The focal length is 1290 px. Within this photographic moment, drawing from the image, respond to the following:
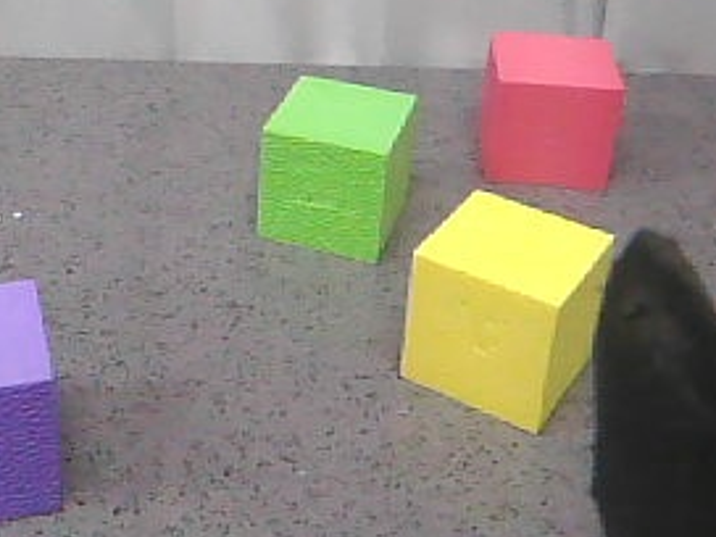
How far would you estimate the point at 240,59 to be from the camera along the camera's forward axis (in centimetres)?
78.1

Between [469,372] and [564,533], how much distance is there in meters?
0.072

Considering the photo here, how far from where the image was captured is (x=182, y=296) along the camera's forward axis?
57.9cm

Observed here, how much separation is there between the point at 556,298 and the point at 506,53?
0.702 feet

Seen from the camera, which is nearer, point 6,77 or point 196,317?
point 196,317

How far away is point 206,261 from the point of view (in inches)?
23.76

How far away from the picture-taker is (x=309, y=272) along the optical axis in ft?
1.974

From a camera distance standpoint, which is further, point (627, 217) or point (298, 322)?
point (627, 217)

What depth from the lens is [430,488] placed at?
49.6 centimetres

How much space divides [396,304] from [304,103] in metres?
0.105

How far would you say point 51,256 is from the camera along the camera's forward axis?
0.596 m

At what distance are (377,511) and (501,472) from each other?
0.175 ft

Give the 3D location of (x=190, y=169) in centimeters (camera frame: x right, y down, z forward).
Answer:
(-8.7, -5.1, 66.8)

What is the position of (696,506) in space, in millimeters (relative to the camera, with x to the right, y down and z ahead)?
(24, 17, 98)

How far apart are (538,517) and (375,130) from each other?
19.2cm

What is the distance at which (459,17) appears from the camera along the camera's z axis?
2.540ft

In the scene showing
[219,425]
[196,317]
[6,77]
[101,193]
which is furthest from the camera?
[6,77]

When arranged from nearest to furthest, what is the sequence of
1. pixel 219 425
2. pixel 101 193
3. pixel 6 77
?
pixel 219 425 → pixel 101 193 → pixel 6 77

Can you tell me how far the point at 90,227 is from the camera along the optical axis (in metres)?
0.619

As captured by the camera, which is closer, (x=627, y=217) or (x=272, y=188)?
(x=272, y=188)

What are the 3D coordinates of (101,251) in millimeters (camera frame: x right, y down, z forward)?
(-121, -7, 603)

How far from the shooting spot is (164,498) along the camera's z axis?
48.0 cm

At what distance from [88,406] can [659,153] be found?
14.03 inches
